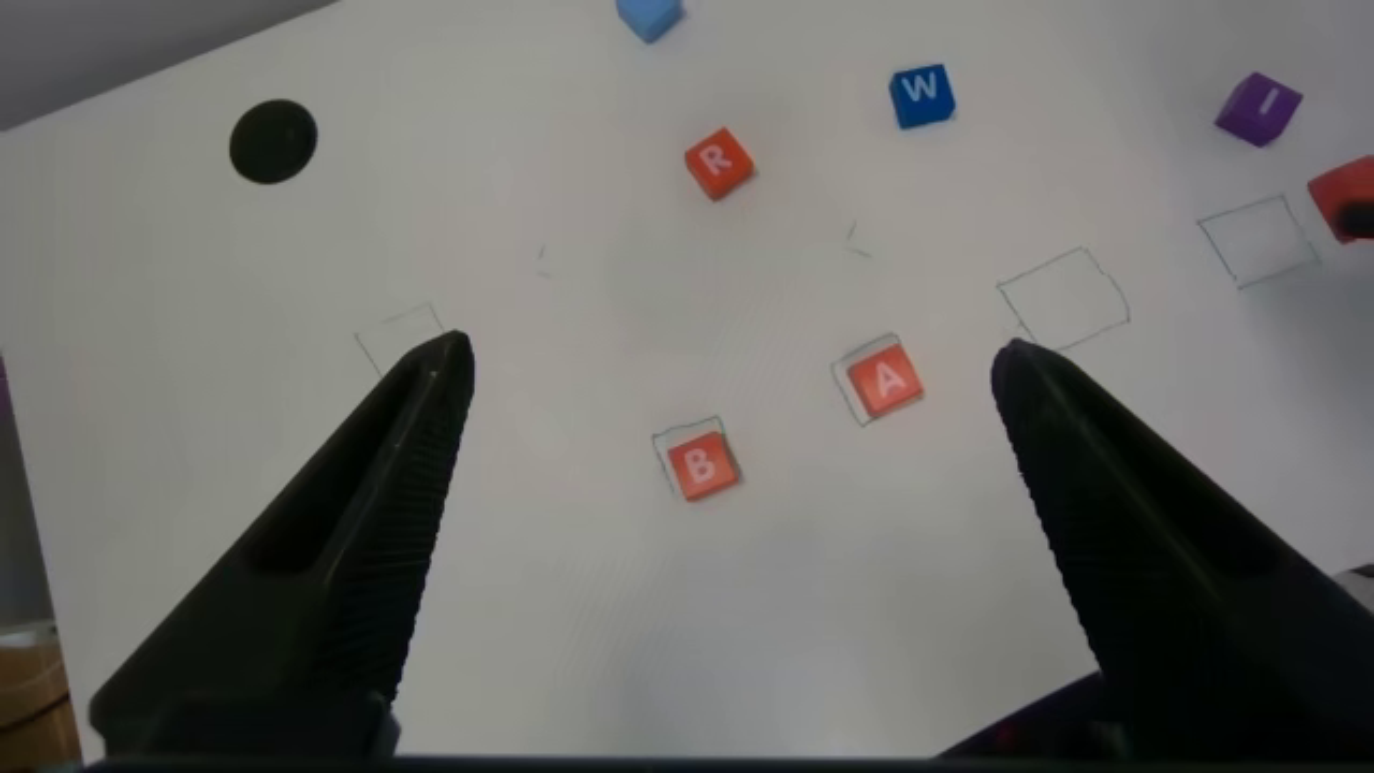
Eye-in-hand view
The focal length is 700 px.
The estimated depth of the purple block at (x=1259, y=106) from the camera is 39.3 centimetres.
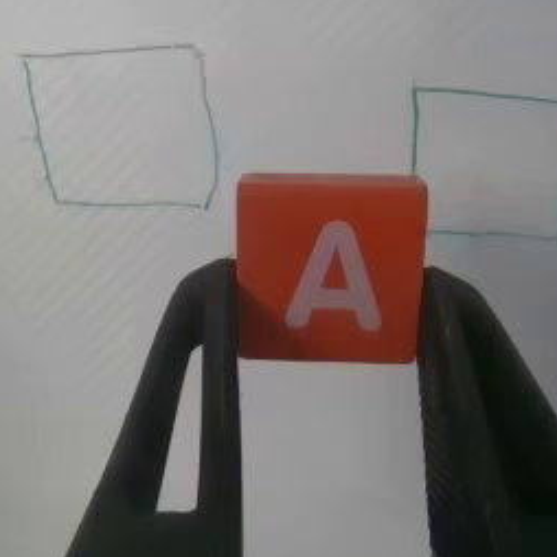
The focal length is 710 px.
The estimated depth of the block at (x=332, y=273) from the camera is 11.6 centimetres.
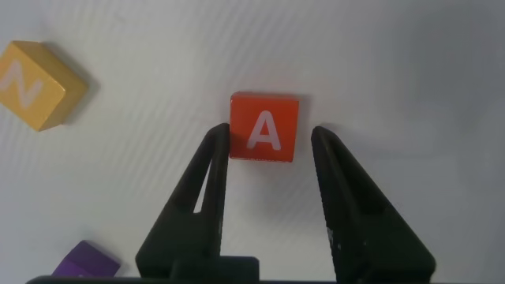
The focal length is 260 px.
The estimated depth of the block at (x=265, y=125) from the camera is 11.4 centimetres.
